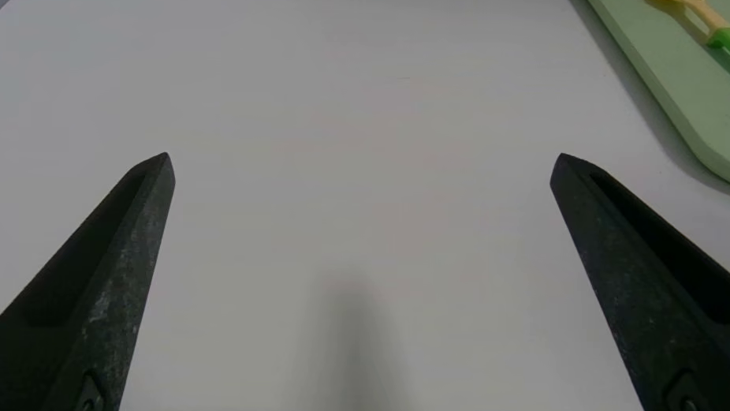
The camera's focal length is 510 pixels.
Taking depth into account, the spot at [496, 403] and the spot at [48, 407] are 6.2 in apart.
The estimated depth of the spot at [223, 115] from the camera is 10.8 in.
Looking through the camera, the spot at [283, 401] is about 7.0 in away.
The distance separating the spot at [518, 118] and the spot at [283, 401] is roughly 7.9 in.
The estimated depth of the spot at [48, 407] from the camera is 2.4 in.
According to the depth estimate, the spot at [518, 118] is 11.6 in from the camera.
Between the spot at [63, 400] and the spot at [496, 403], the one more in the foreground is the spot at [63, 400].
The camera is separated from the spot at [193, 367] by 7.1 in.
